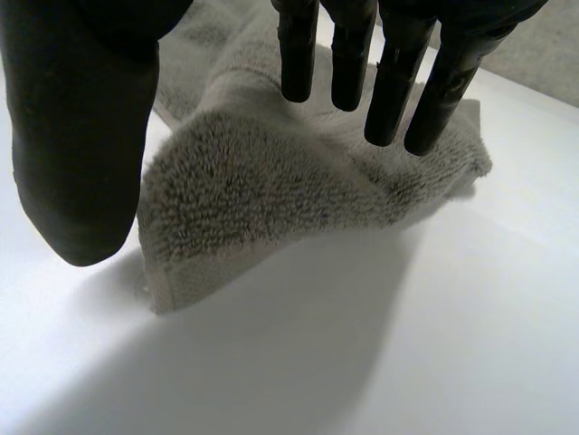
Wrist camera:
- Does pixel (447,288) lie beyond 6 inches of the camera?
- yep
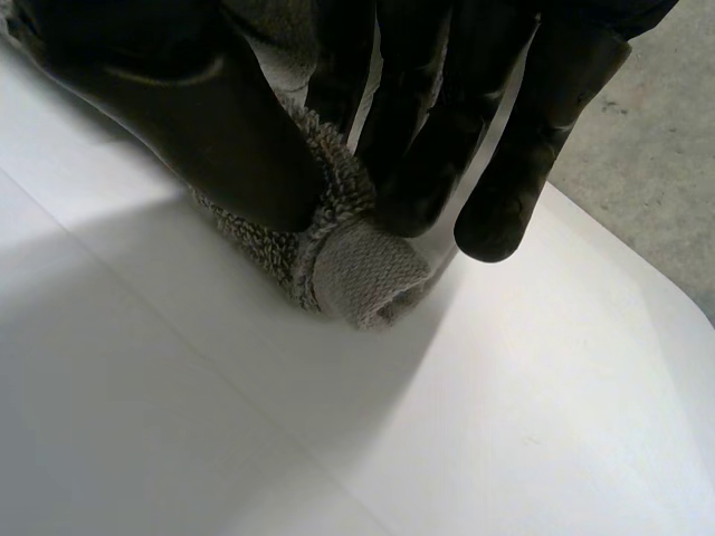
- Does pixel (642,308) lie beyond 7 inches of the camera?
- yep
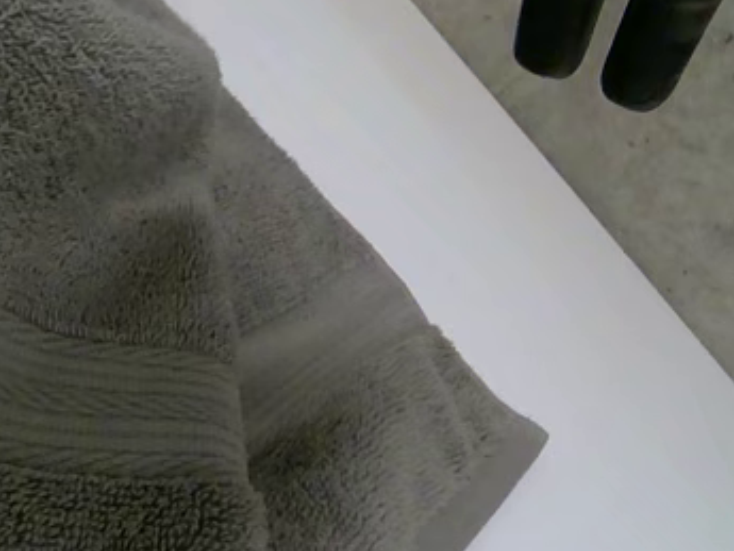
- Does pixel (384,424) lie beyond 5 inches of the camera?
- yep
